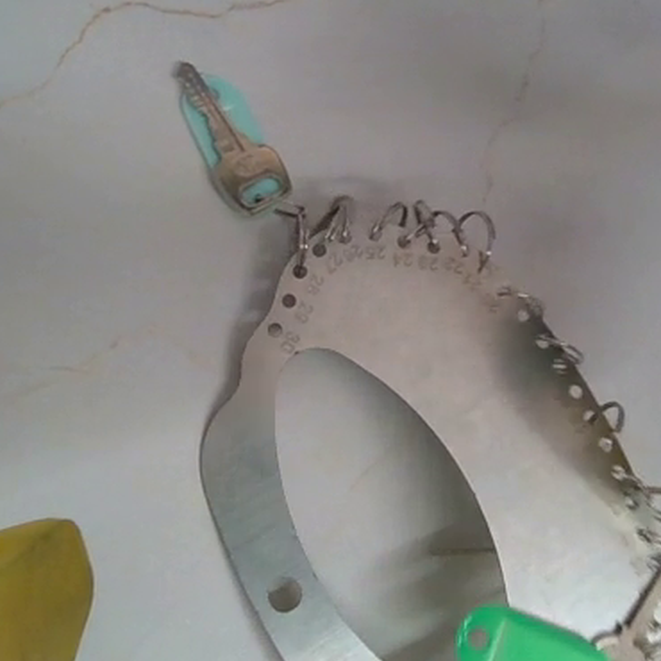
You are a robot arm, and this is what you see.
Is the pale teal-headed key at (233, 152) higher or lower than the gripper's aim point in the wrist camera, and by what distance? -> 0.014 meters up
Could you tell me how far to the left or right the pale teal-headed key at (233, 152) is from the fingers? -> 0.054 meters left
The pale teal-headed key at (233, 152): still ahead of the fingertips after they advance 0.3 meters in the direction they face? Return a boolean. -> false
